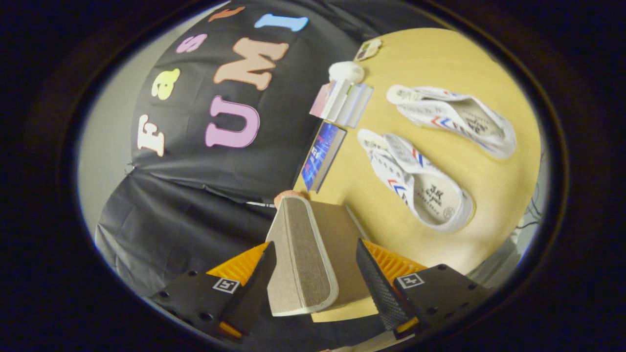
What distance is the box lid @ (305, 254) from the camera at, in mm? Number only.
214
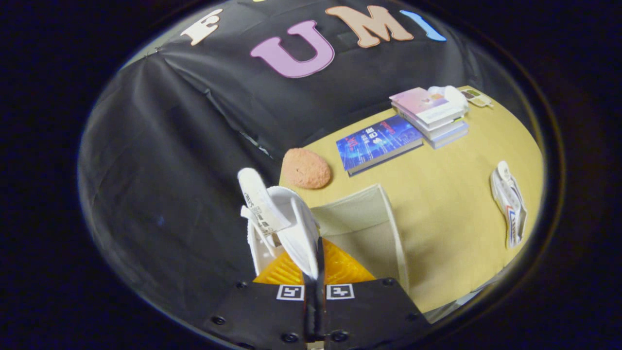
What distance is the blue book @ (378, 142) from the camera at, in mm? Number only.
456
